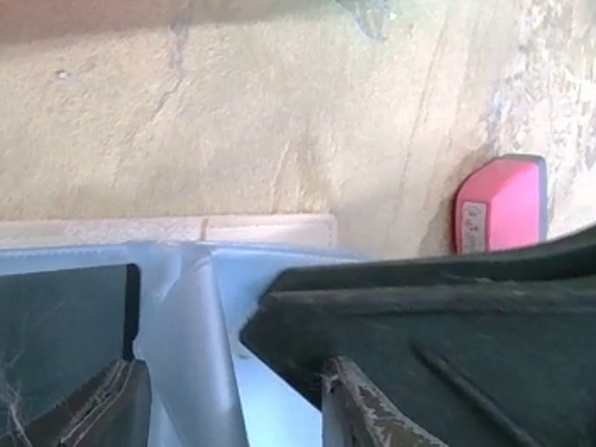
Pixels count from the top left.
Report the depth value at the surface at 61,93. 15 cm
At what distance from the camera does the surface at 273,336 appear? 15 cm
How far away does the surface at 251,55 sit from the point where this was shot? 20 cm
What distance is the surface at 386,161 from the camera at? 26 cm
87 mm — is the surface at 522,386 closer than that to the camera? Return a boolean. False
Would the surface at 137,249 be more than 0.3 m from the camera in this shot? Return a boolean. False
